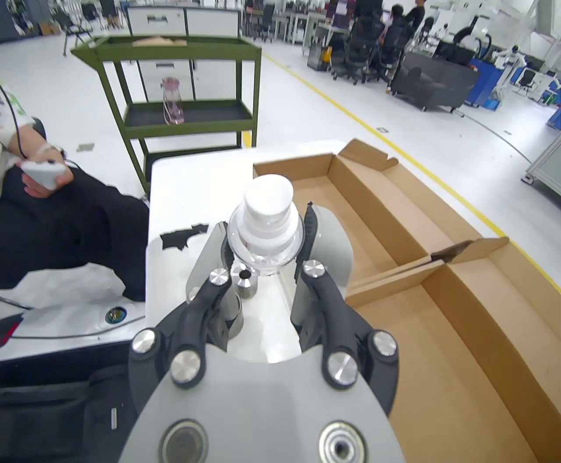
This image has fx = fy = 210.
Q: Please report the distance between the lens and the green metal cart at [175, 80].
1. 3 ft 2. 15 ft 3. 2 ft 4. 7 ft
A: 1.
Q: Could you figure out which of the spot at [149, 141] and the spot at [126, 240] is farther away?
1. the spot at [126, 240] 2. the spot at [149, 141]
A: 2.
Q: Is the spot at [477, 135] nearer to the point the photo was taken from than the spot at [72, 63]?
1. Yes 2. No
A: 1.
Q: Work out which of the spot at [247, 249] and the spot at [134, 83] is closer to the camera.
1. the spot at [134, 83] 2. the spot at [247, 249]
A: 2.
Q: Is the spot at [71, 418] nearer than 0.6 ft to the camera or not?
1. Yes 2. No
A: 2.
